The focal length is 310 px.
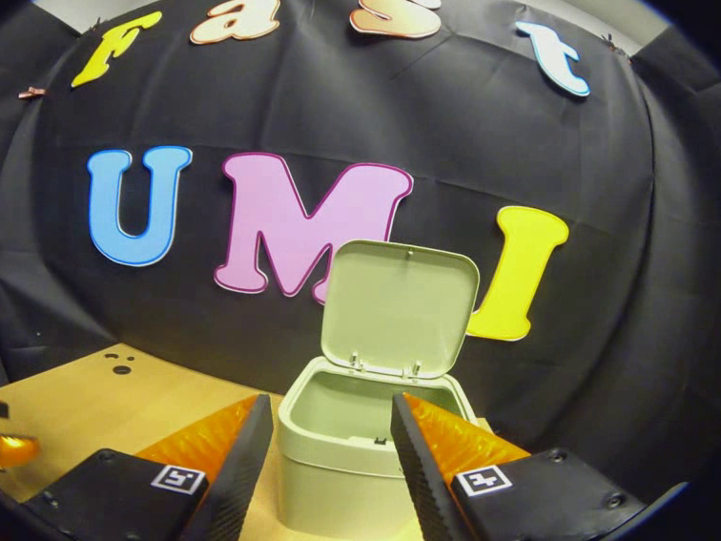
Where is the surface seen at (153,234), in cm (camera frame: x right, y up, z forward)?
(-42.7, 8.7, 52.5)

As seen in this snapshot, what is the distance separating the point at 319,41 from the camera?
0.449 m

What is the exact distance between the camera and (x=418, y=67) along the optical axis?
0.457m

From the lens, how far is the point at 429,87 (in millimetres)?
464

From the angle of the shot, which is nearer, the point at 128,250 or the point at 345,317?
the point at 345,317

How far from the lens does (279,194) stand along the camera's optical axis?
0.511 metres

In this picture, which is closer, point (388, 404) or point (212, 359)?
point (388, 404)

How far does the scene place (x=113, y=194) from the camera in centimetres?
48.9

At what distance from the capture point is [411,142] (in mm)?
487

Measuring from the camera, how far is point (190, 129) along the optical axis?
47.9cm

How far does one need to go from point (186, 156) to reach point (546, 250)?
2.380ft

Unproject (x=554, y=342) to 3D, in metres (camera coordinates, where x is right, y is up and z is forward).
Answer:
(0.441, -0.179, 0.571)

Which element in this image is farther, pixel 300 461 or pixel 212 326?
pixel 212 326

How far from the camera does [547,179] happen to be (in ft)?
1.585

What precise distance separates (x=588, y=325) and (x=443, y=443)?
67.8 centimetres

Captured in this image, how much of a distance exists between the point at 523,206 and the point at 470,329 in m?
0.284

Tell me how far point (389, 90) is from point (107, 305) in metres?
0.887
